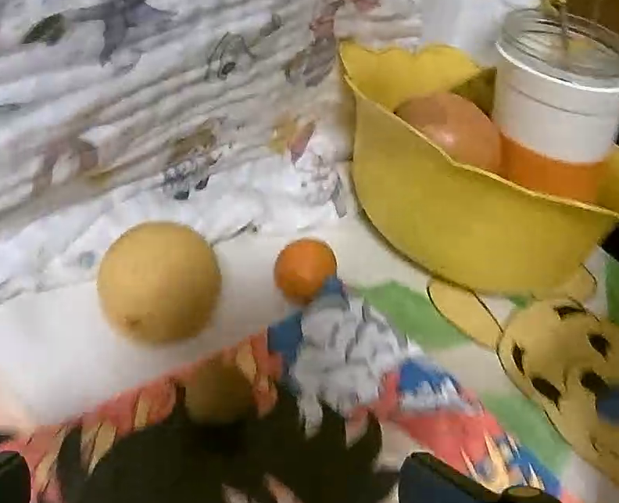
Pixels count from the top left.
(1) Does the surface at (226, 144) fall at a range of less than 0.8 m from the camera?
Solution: Yes.
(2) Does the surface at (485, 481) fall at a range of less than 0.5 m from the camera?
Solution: Yes.
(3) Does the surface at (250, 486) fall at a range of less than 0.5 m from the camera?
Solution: Yes.
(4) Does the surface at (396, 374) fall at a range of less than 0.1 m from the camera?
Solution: No.
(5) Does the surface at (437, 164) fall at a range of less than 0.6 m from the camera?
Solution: Yes.
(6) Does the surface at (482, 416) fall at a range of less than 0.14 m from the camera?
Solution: No.
